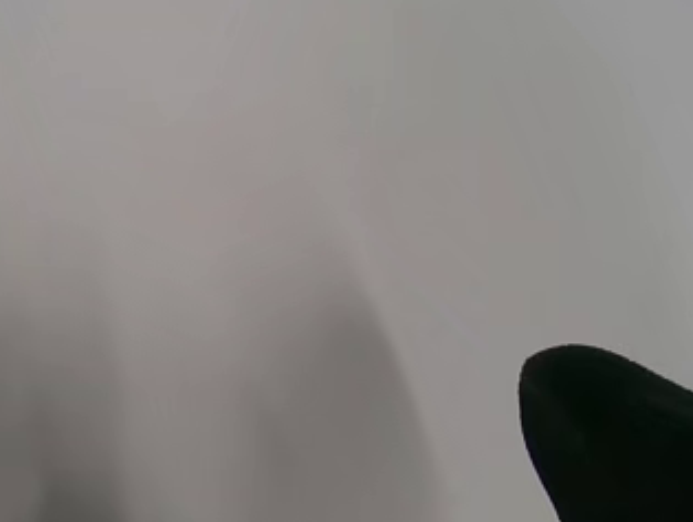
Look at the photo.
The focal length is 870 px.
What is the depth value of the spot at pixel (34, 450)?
Looks like 116 millimetres.
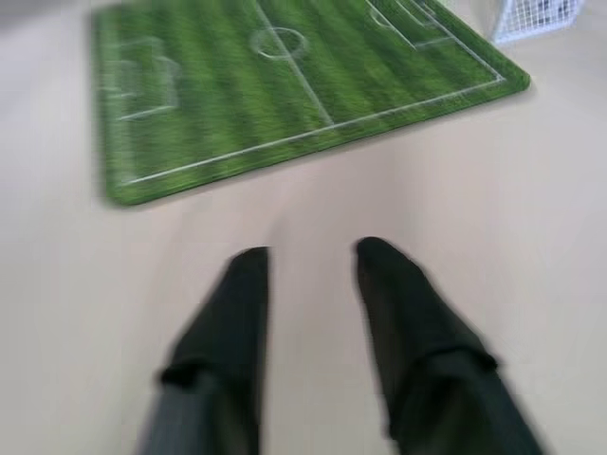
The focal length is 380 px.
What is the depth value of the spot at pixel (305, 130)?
Looks like 184 millimetres.
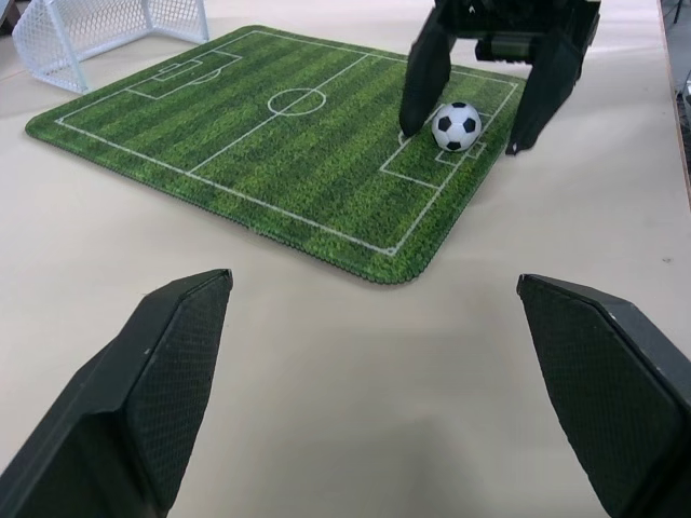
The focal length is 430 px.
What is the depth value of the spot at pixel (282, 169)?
Looks like 191 millimetres.
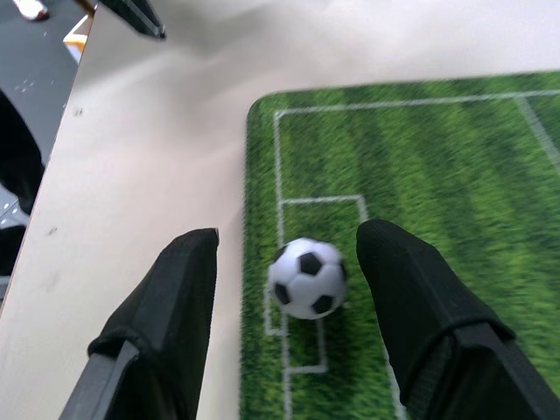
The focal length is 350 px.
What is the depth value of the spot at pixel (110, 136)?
Looks like 152 millimetres.
